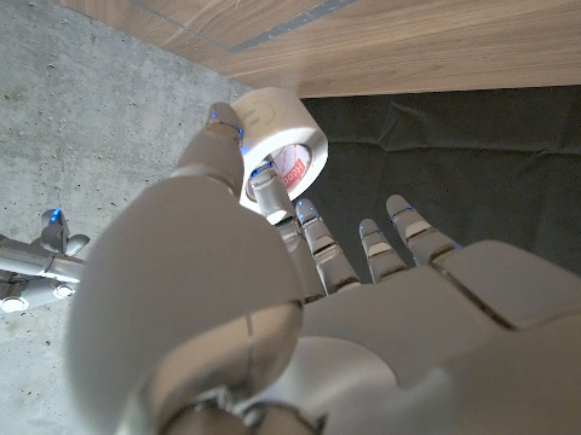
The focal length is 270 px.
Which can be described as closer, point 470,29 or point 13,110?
point 470,29

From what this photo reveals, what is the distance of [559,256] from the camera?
1.059 ft

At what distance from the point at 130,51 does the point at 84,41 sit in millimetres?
83

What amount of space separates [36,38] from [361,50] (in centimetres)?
64.4

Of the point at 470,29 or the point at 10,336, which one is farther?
the point at 10,336

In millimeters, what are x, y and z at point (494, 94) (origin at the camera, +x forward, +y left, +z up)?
(404, -322, 178)

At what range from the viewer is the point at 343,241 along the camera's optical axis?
0.674 metres

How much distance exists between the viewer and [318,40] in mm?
415

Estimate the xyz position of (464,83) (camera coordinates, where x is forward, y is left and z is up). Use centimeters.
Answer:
(41.3, -27.8, 19.6)

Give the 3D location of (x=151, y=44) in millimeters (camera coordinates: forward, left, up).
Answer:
(672, 322, 374)

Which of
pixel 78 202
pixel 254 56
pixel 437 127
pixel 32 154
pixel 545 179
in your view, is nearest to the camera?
pixel 545 179

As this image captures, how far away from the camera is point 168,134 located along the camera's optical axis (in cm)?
75.0

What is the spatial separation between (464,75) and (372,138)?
0.237m

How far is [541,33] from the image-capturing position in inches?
10.11

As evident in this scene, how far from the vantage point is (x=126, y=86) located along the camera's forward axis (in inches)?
26.77

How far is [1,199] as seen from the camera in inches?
24.27

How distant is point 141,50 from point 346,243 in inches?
25.62

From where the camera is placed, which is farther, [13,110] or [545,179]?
[13,110]

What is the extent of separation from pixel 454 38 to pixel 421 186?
0.245m

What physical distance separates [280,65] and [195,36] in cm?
16.8

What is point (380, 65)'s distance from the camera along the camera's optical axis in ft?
1.433

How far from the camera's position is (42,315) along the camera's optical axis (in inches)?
27.54

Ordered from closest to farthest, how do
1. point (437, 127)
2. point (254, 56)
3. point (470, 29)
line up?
point (470, 29), point (437, 127), point (254, 56)
